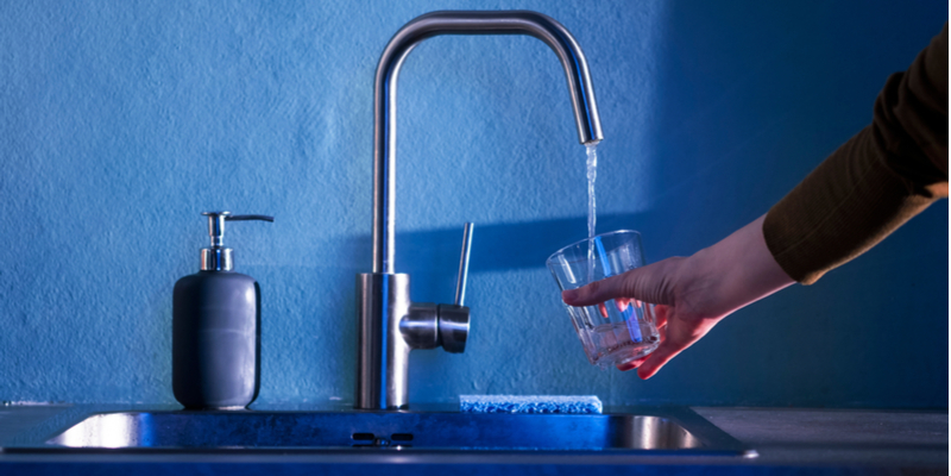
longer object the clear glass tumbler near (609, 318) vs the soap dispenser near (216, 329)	the soap dispenser
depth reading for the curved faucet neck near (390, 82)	92.1 cm
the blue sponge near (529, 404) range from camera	90.2 cm
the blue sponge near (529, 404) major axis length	12.2 cm
